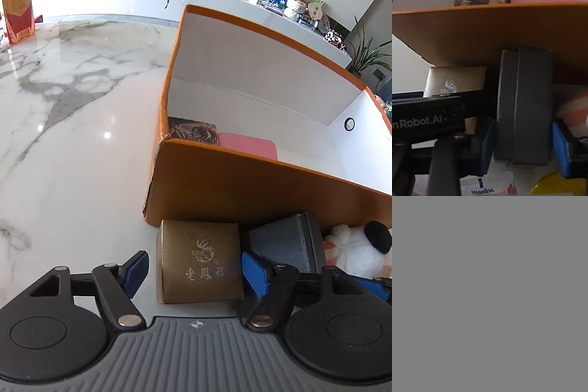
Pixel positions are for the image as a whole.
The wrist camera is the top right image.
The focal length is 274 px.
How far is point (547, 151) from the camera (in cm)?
13.0
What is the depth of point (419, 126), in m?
0.127
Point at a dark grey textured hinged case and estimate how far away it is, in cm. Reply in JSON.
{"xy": [525, 105], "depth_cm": 13.8}
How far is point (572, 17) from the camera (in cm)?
14.0
